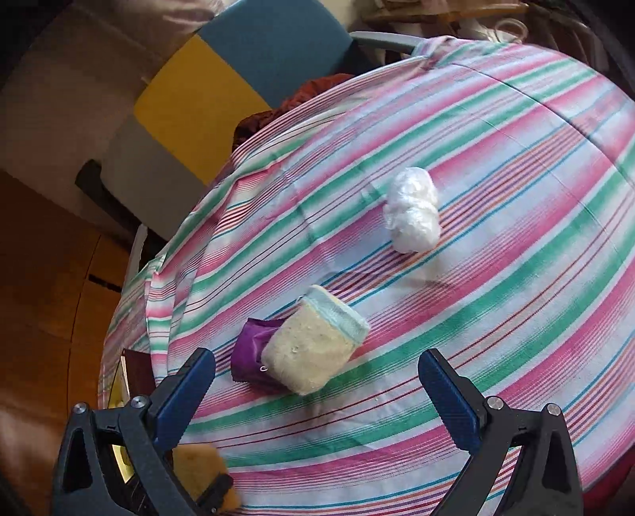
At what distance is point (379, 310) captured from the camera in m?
0.174

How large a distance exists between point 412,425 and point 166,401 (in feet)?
0.461

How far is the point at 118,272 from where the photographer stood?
1.078m

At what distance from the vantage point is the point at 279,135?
12.04 inches

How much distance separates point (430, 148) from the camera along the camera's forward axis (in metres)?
0.196

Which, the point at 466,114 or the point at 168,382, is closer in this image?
the point at 168,382

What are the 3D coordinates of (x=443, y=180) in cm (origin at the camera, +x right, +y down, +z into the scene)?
(11.0, -8.4, 17.8)

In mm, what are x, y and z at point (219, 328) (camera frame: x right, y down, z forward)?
(-111, 58, 261)

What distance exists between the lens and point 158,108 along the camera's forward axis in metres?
0.564

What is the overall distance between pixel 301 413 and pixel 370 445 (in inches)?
2.40

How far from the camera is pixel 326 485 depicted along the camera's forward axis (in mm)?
135

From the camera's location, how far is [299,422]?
17.0cm

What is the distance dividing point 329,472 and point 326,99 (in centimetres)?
45.5

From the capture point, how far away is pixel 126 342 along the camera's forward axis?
47.7 centimetres

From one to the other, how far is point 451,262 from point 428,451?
130 millimetres

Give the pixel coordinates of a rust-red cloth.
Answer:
[293,103]

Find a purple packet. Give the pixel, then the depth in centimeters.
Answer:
(251, 349), 18.6 centimeters

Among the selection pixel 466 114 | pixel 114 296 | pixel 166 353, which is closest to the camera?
pixel 466 114

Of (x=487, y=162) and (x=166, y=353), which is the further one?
(x=166, y=353)
